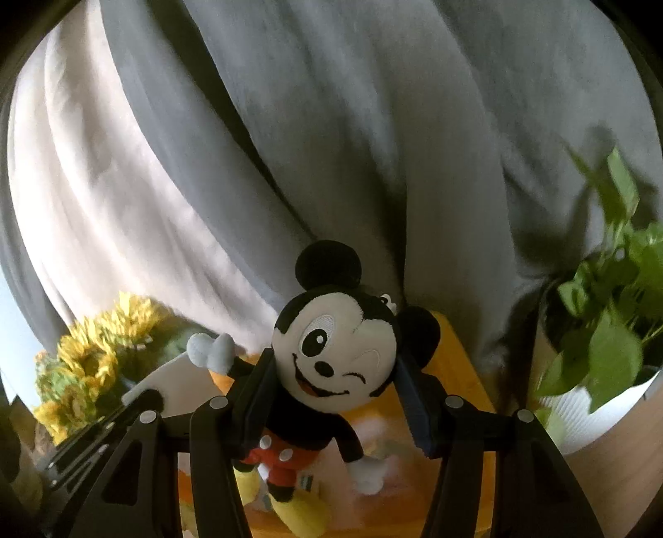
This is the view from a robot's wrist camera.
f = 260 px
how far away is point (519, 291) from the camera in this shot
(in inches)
10.5
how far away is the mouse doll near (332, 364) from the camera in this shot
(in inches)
3.6
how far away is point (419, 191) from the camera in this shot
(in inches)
6.2
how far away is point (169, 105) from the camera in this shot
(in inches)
5.6
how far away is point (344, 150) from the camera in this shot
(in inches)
7.6
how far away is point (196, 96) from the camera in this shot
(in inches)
5.6
